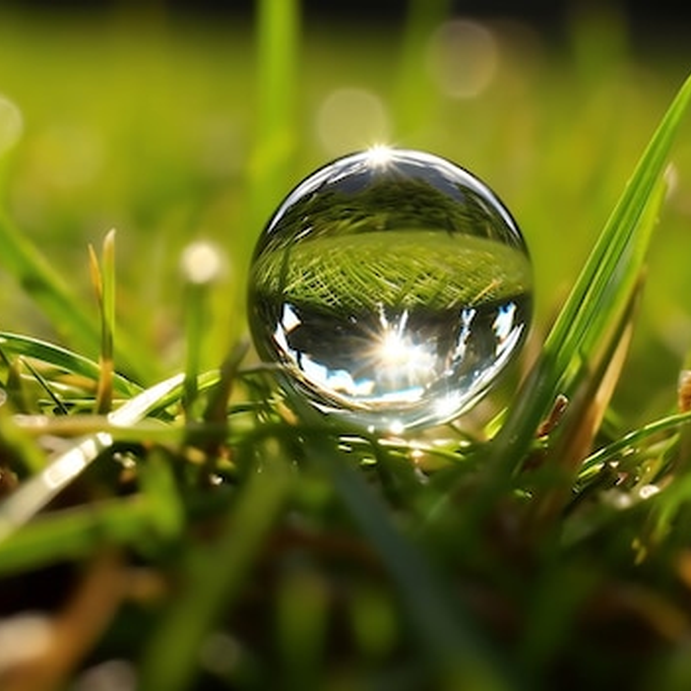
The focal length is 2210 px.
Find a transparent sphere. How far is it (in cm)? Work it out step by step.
Pixel: (390, 290)
Edge pixels: (251, 319), (528, 258)
Size in the image = sqrt((528 - 251)^2 + (319 - 258)^2) = 284 px
Real size: about 1.8 cm
Distance from the camera = focal length * real size / size in the image = 2210 * 1.8 / 284 = 14.0 cm
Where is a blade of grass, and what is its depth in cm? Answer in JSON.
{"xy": [595, 290], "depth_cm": 14.1}
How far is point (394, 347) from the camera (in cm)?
13.6
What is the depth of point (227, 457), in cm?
12.9
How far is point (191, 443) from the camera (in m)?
0.13
